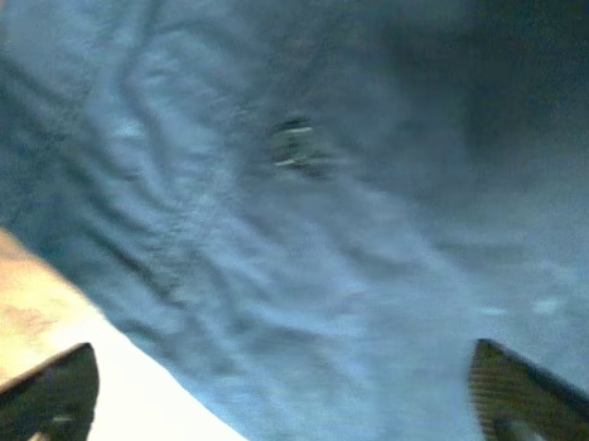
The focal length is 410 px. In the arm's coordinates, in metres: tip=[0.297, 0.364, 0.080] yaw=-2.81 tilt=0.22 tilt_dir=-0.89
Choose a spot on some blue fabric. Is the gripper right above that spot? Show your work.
Blue fabric: pixel (312, 287)
Going straight down, the gripper lands at: (297, 257)
Error right in the picture ≈ 0.006 m
Error up in the picture ≈ -0.015 m
Picture right, in the arm's axes = (cos(yaw), sin(yaw)) = (cos(-2.81), sin(-2.81)) = (-0.946, -0.326)
Picture up, in the arm's axes = (-sin(yaw), cos(yaw)) = (0.326, -0.946)
Move = error right × picture right + error up × picture up = 0.006 × (-0.946, -0.326) + (-0.015) × (0.326, -0.946) = (-0.011, 0.012) m
Goal = tip + move = (0.297, 0.364) + (-0.011, 0.012) = (0.286, 0.376) m
Length of the move = √((-0.011)² + 0.012²) = 0.016 m
Lined up (within 0.02 m)? 0.016 < 0.02, so yes
